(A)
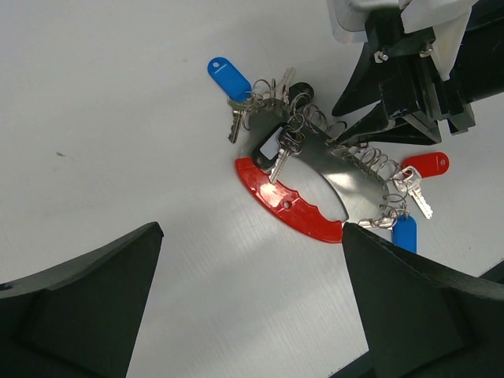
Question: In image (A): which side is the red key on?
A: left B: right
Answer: B

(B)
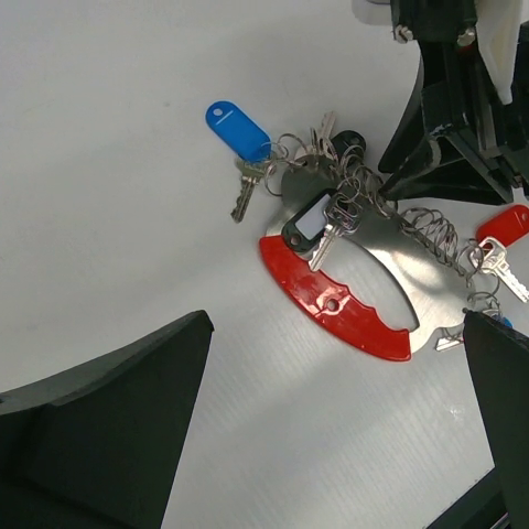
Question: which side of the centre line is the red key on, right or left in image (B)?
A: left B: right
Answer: B

